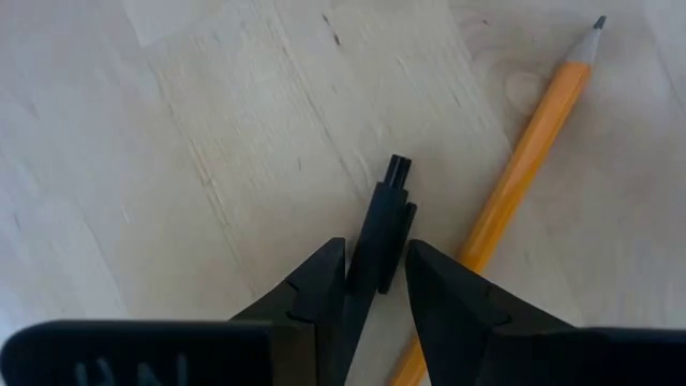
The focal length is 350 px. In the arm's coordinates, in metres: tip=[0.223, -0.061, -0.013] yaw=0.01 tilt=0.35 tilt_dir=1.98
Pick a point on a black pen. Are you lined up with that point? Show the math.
Black pen: at (377, 241)
Spot straight below the gripper: (378, 256)
Gap right in the picture ≈ 0.000 m
Gap up in the picture ≈ 0.006 m
Picture right, in the arm's axes = (cos(yaw), sin(yaw)) = (cos(0.01), sin(0.01)) = (1.000, 0.010)
Picture up, in the arm's axes = (-sin(yaw), cos(yaw)) = (-0.010, 1.000)
Move = gap right · picture right + gap up · picture up = 0.000 · (1.000, 0.010) + 0.006 · (-0.010, 1.000) = (0.000, 0.006) m
Target = tip + move = (0.223, -0.061) + (0.000, 0.006) = (0.223, -0.055) m
Length of the move = √(0.000² + 0.006²) = 0.006 m
Lined up (within 0.02 m)? 0.006 < 0.02, so yes
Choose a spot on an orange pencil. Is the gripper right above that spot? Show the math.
Orange pencil: at (515, 187)
Spot straight below the gripper: (378, 256)
Gap right in the picture ≈ 0.039 m
Gap up in the picture ≈ 0.022 m
Picture right, in the arm's axes = (cos(yaw), sin(yaw)) = (cos(0.01), sin(0.01)) = (1.000, 0.010)
Picture up, in the arm's axes = (-sin(yaw), cos(yaw)) = (-0.010, 1.000)
Move = gap right · picture right + gap up · picture up = 0.039 · (1.000, 0.010) + 0.022 · (-0.010, 1.000) = (0.039, 0.022) m
Target = tip + move = (0.223, -0.061) + (0.039, 0.022) = (0.262, -0.039) m
Length of the move = √(0.039² + 0.022²) = 0.045 m
Lined up (within 0.02 m)? 0.045 ≥ 0.02, so no
